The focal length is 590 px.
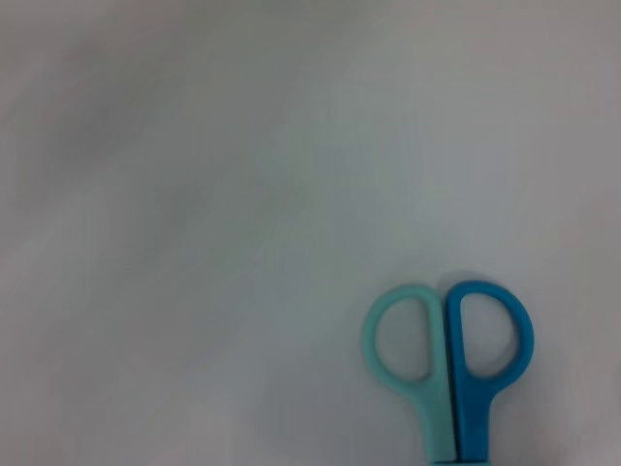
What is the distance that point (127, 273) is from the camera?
207mm

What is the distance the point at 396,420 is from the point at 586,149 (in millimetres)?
108

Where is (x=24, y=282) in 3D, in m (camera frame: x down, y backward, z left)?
(0.017, -0.211, 0.104)

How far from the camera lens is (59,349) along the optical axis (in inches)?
8.10

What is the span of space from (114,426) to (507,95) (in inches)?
6.81

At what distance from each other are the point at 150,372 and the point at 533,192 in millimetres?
141

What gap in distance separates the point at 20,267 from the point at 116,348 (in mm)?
47

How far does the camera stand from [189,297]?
0.665ft

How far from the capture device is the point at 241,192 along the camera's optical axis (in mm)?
206

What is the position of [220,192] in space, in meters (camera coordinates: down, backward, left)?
(-0.015, -0.207, 0.034)

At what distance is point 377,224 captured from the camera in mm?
199

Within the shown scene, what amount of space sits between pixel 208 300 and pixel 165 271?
0.019 meters

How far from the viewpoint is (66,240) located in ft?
0.693

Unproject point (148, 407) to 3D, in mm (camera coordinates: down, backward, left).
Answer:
(58, -199, 56)

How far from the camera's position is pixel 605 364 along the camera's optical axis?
0.183 metres

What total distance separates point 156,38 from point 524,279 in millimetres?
156

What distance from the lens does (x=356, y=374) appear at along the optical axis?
19.2 cm

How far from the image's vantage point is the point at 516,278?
0.190m
